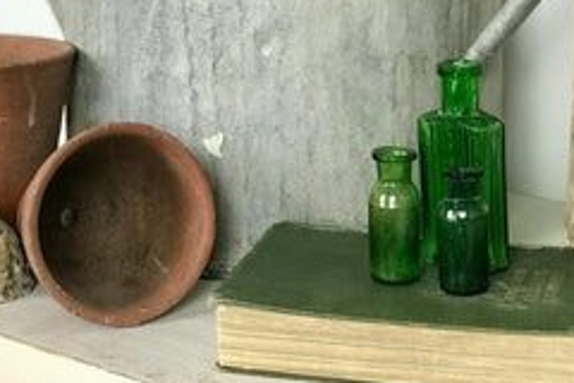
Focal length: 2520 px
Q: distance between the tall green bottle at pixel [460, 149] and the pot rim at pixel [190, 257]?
around 0.17m
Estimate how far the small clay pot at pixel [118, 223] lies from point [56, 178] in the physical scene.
around 0.04m
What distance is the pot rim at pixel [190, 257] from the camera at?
around 1.43m
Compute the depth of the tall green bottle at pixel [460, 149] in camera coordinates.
around 1.39m
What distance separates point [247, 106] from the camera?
around 1.46m
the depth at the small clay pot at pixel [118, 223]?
around 1.46m
